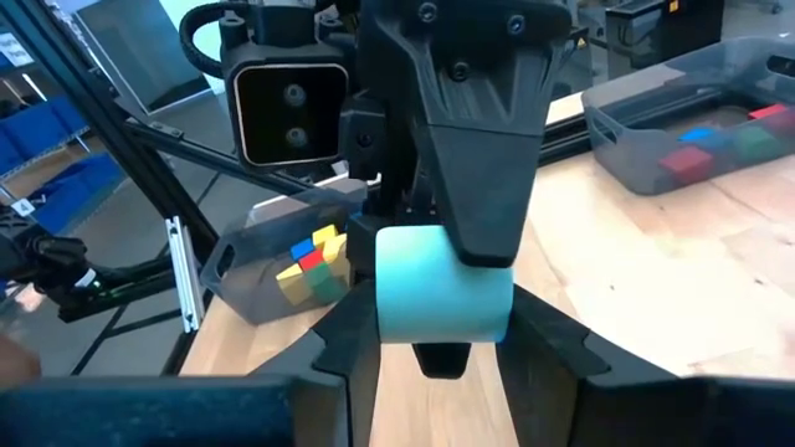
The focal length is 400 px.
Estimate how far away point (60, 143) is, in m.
3.235
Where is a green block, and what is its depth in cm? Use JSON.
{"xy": [758, 144], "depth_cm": 39.2}
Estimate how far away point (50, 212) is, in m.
3.101
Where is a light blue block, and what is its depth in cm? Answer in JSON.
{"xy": [442, 298], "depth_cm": 8.7}
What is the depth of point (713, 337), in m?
0.287
